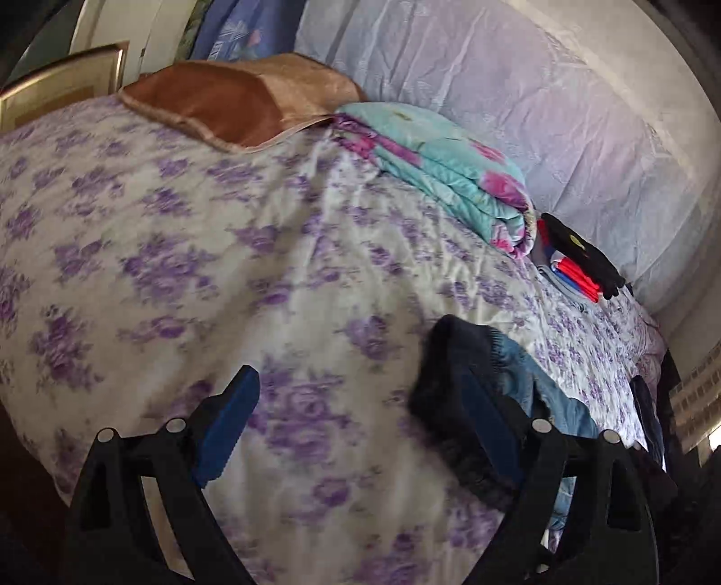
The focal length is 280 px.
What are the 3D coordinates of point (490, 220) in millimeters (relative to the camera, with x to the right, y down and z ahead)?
(229, -130, 430)

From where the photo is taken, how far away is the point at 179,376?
13.4 cm

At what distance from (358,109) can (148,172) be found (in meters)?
0.389

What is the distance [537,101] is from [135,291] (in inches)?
36.51

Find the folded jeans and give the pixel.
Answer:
[521, 369]

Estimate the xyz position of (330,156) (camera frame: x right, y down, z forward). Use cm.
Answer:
(-4.4, -22.9, 41.3)

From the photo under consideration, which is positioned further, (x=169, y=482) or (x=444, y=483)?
(x=444, y=483)

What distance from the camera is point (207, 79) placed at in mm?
290

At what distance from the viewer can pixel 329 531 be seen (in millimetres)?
113

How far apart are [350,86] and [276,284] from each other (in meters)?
0.629

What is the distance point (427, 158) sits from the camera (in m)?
0.424

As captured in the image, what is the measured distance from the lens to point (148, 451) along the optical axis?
0.045 m

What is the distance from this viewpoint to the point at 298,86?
0.440 m

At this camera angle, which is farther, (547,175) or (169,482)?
(547,175)

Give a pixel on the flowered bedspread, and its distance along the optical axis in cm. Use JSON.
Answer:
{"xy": [180, 252], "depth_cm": 18.9}

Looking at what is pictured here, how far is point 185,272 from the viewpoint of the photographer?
0.592ft

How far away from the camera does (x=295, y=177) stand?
33.0 centimetres

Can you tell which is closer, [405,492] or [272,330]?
[405,492]

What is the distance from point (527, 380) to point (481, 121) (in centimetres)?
75.0
